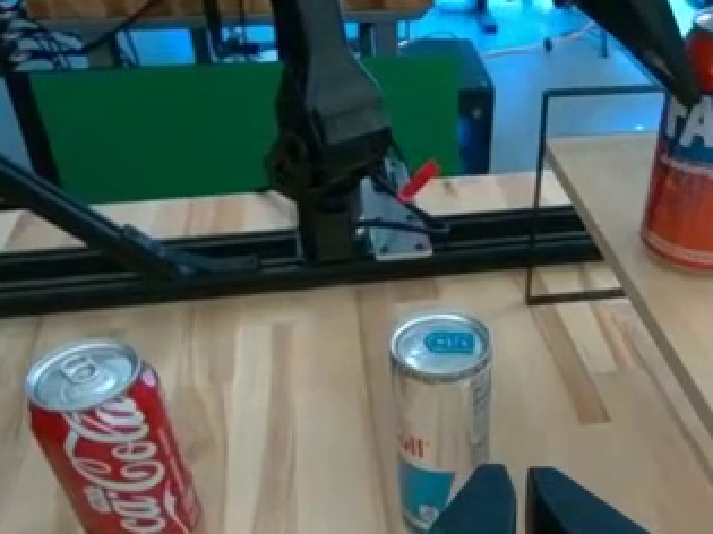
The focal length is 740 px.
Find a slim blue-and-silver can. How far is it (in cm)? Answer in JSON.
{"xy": [440, 349], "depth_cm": 36.7}
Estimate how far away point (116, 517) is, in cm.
39.2
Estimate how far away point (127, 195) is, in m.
1.592
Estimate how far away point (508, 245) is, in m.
0.664
